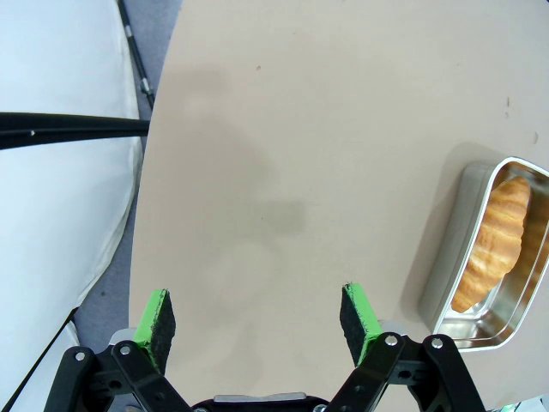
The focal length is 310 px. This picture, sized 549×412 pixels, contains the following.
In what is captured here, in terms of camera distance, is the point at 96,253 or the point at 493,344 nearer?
the point at 493,344

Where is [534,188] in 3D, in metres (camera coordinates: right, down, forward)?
(0.276, -0.023, 0.246)

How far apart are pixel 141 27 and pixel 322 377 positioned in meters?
1.283

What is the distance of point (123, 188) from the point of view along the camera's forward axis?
3.620 ft

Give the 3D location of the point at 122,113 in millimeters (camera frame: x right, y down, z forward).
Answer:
(-561, -357, 1017)

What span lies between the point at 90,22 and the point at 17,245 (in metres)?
0.705

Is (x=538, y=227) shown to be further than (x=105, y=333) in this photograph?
No

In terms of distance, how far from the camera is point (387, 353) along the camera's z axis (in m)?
0.088

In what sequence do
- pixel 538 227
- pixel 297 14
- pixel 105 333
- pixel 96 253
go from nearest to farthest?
1. pixel 297 14
2. pixel 538 227
3. pixel 96 253
4. pixel 105 333

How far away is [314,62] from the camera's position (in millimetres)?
228

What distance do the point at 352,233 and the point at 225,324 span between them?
149 millimetres

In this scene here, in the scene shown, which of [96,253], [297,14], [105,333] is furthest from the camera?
[105,333]

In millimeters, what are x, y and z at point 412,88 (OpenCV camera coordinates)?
(118, -104, 235)

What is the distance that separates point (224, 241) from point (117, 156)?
895 mm

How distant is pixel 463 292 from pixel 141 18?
4.342ft

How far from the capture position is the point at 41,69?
548 millimetres

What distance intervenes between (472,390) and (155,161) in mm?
254

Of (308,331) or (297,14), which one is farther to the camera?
(308,331)

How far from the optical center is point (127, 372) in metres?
0.077

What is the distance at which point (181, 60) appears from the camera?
0.224 metres

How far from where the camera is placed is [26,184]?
0.584 meters

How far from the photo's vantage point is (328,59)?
0.228 m

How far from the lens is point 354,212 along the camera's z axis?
0.261 m
